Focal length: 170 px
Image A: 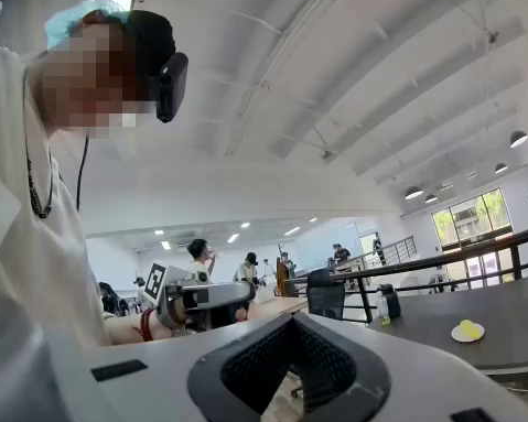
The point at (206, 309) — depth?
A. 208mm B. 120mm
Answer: A
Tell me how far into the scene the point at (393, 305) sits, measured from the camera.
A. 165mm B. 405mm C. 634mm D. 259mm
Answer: C
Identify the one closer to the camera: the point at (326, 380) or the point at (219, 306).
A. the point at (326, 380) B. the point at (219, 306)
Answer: A
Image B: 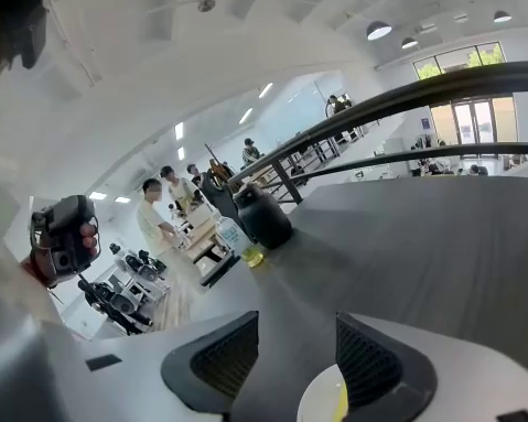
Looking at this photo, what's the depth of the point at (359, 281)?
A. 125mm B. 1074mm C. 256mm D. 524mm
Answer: C
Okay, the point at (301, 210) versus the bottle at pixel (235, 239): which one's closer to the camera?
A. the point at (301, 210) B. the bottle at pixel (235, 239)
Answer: B
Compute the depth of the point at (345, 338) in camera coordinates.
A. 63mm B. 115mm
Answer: A
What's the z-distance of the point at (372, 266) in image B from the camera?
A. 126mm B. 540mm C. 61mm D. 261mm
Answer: D
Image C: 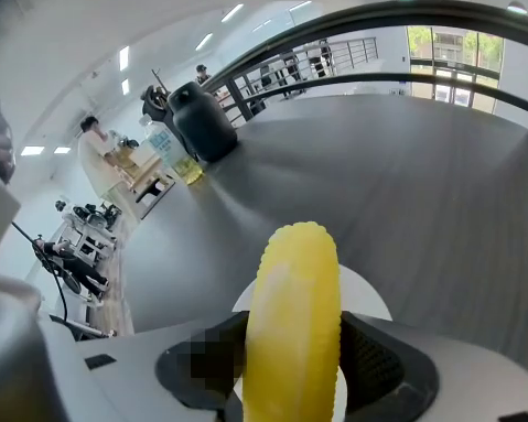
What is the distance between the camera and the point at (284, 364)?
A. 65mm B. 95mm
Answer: A
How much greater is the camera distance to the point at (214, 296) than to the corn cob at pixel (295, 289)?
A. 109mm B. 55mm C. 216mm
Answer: A
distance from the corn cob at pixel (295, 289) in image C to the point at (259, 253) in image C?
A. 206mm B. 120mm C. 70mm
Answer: B
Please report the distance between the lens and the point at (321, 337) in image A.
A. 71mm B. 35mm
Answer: A
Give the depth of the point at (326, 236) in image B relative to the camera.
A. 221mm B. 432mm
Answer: B
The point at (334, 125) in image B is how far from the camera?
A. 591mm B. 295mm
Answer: A
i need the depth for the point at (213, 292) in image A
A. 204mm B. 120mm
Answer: A
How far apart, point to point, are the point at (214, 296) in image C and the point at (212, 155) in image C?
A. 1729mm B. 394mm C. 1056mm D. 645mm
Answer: B
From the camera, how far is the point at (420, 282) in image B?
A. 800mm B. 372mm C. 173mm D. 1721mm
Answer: C
